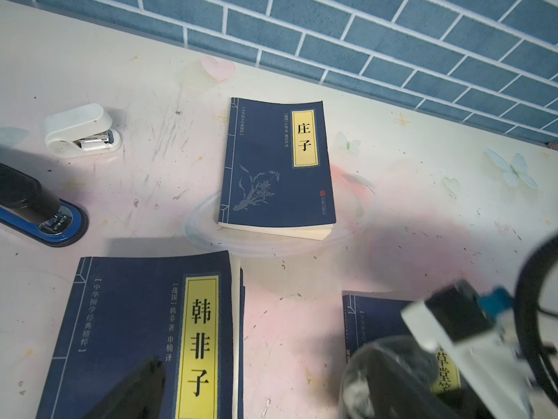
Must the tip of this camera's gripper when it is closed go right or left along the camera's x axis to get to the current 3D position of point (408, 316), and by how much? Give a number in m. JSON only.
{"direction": "right", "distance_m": 0.106}

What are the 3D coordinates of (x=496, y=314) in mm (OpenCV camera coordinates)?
(143, 65, 159)

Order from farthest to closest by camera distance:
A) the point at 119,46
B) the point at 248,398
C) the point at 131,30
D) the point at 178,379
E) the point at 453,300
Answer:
1. the point at 131,30
2. the point at 119,46
3. the point at 248,398
4. the point at 453,300
5. the point at 178,379

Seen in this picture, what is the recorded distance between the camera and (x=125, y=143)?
26.8 centimetres

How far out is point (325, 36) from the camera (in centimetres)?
39.5

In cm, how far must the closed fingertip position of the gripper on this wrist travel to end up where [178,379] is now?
9.6

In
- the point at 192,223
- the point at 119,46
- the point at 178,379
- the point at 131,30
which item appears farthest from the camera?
the point at 131,30

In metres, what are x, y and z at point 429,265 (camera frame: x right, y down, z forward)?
(0.202, 0.072, 0.325)

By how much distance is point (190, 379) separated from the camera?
147 mm

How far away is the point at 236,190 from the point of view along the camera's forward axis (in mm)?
273

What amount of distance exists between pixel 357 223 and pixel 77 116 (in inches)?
13.13

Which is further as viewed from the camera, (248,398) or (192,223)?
(192,223)

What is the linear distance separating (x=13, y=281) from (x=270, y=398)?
246 millimetres

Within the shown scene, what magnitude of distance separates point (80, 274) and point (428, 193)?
0.45m

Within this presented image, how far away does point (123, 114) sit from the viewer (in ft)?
0.93

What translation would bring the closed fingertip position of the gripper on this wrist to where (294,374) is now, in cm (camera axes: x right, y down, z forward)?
(2.0, 9.4, 12.8)

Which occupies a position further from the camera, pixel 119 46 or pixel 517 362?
pixel 119 46

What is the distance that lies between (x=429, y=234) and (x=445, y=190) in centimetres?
9.7

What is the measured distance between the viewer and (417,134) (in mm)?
442

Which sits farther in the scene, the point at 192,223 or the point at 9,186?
the point at 192,223

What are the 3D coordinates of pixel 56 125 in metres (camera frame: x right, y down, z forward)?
(-0.217, -0.076, 0.220)

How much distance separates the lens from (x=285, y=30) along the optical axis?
38.6 centimetres

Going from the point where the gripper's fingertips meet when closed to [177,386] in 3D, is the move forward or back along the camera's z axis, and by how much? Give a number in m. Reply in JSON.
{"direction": "forward", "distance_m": 0.053}

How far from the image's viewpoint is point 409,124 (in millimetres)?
448

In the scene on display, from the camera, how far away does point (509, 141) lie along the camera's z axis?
1.724ft

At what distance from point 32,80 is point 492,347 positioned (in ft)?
1.64

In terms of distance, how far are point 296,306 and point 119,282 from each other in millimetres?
167
